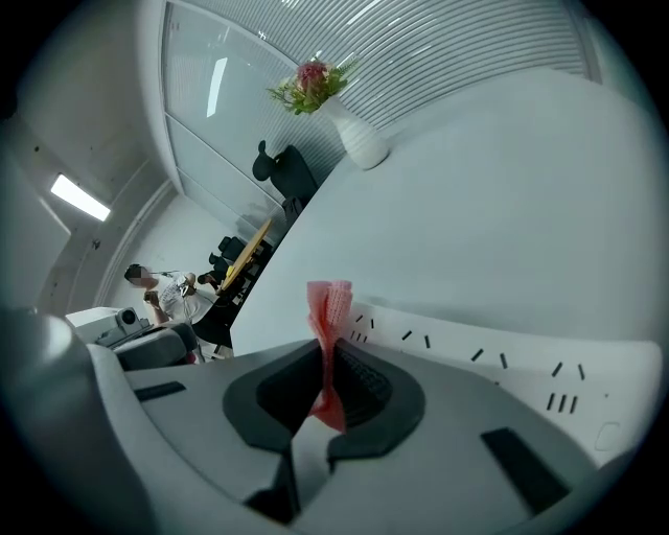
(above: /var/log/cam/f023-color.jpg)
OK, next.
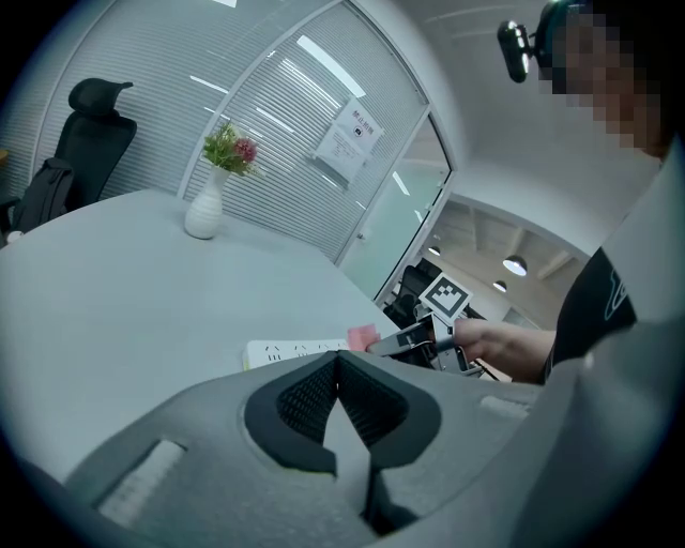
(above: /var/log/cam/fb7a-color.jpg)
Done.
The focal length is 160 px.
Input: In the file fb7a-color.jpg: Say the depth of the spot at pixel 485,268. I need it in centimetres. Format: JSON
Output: {"answer_cm": 373.6}
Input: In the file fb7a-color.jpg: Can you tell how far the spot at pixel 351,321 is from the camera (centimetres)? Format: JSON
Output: {"answer_cm": 44.0}
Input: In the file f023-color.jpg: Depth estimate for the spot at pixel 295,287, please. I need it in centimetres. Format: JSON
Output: {"answer_cm": 30.9}
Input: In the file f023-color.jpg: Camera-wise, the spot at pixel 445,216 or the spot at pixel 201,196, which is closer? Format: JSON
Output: {"answer": "spot at pixel 445,216"}
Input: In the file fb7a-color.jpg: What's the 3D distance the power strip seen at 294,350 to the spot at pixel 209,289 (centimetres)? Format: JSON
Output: {"answer_cm": 20.0}
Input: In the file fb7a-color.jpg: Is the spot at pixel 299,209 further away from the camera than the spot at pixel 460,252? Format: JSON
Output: {"answer": false}
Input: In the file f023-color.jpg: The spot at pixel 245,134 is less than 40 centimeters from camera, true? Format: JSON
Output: {"answer": false}
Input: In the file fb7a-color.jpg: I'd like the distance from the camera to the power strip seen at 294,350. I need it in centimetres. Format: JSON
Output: {"answer_cm": 21.1}
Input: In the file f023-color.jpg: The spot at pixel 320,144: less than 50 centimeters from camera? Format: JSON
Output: {"answer": false}
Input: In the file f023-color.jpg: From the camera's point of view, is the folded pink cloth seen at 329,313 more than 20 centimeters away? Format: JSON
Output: {"answer": false}
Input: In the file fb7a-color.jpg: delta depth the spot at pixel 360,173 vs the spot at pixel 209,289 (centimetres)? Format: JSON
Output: {"answer_cm": 80.7}
